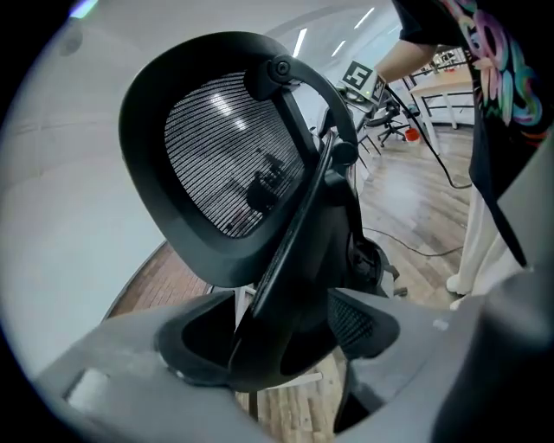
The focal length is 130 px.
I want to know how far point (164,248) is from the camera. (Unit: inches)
Approximately 45.6 in
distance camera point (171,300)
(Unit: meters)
Approximately 0.875 m
